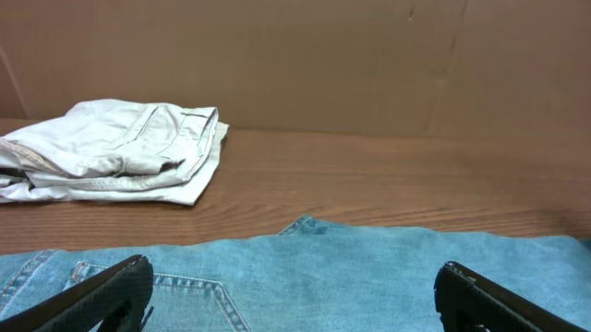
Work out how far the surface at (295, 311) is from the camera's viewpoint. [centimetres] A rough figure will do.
27cm
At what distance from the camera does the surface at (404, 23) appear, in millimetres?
540mm
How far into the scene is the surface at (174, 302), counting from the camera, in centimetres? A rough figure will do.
26cm
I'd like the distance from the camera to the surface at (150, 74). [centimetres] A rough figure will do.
56cm
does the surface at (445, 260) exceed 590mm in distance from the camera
No
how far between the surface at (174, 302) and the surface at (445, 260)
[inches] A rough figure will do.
11in
